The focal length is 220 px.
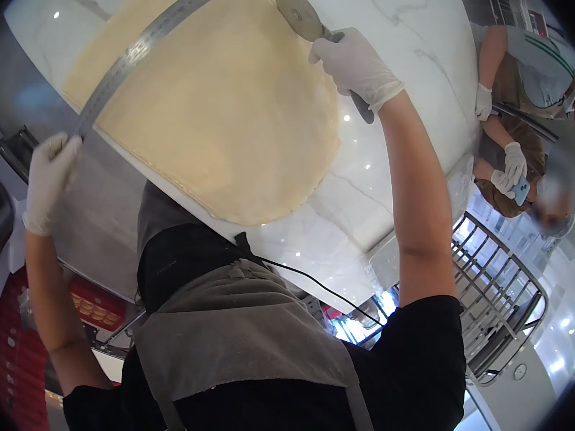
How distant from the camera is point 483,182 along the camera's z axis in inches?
26.69

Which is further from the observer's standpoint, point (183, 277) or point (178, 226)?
point (178, 226)

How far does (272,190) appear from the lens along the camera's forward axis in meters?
0.386

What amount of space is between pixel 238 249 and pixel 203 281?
0.105 metres

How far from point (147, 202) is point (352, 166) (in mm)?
507

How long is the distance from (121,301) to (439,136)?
2.296 metres

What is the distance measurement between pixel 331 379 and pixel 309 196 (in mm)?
329

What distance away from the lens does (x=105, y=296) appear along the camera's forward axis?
1.239m

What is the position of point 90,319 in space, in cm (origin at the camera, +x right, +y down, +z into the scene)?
(-173.0, 95.1, 118.7)

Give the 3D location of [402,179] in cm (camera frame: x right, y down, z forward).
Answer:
(14.5, -4.4, 24.8)

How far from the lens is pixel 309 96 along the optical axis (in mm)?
311

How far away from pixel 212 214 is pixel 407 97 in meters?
0.343

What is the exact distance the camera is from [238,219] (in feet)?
1.293

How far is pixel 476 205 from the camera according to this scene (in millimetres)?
1704

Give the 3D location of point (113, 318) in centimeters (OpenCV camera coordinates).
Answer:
(-154.8, 94.9, 134.8)

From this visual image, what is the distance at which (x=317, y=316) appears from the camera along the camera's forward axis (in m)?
2.269

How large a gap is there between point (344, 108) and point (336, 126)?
0.120 ft

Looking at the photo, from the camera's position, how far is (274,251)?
0.494 m

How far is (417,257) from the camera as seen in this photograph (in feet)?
0.832
